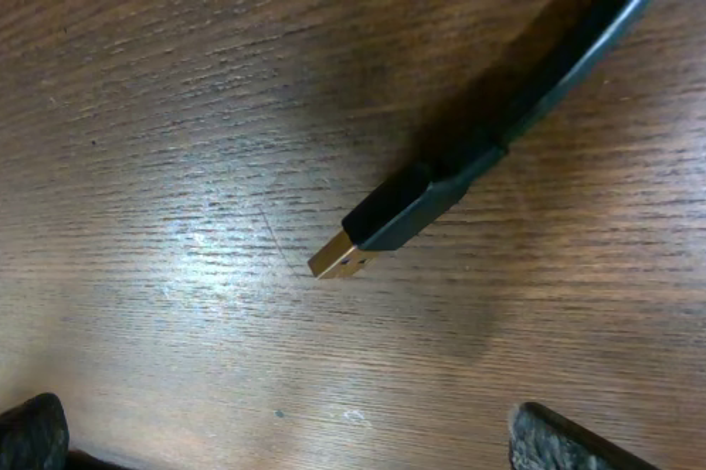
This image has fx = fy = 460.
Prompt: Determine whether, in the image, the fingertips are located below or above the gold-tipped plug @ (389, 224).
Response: below

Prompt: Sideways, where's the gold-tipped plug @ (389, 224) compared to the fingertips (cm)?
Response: right 1.7 centimeters

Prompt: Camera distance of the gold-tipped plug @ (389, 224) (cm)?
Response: around 8.0 centimeters

